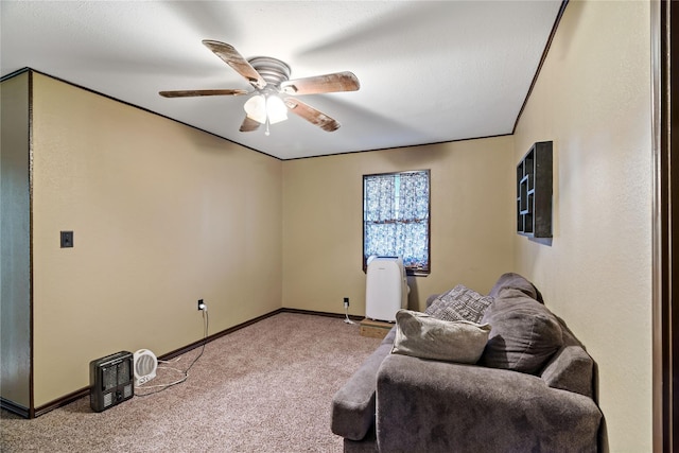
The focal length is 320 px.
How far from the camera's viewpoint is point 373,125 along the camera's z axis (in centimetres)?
330

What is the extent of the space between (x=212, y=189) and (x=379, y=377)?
2.91 metres

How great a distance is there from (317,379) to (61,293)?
78.5 inches

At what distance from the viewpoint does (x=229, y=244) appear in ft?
12.5

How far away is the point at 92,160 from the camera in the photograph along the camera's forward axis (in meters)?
2.46

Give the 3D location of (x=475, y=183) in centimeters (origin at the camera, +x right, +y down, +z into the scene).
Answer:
(162, -52, 379)

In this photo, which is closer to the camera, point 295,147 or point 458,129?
point 458,129

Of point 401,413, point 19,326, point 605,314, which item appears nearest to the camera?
point 605,314

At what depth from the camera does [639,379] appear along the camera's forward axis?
89 centimetres

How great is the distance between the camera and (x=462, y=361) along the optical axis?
148 centimetres

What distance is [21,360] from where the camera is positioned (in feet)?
7.00

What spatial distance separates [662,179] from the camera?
0.76 metres

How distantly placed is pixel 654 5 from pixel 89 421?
10.7 feet

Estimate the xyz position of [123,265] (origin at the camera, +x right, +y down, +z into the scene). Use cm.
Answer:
(-182, 33, 268)

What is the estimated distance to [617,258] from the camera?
1.00m

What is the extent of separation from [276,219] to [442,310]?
295cm

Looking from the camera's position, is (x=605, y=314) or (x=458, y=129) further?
(x=458, y=129)

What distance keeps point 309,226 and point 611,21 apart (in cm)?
395

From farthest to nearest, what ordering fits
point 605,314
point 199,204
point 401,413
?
point 199,204 > point 401,413 > point 605,314

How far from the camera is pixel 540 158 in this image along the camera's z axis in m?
1.80

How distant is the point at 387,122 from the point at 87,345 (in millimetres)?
3187

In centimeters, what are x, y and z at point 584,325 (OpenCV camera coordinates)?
(102, 41, 132)
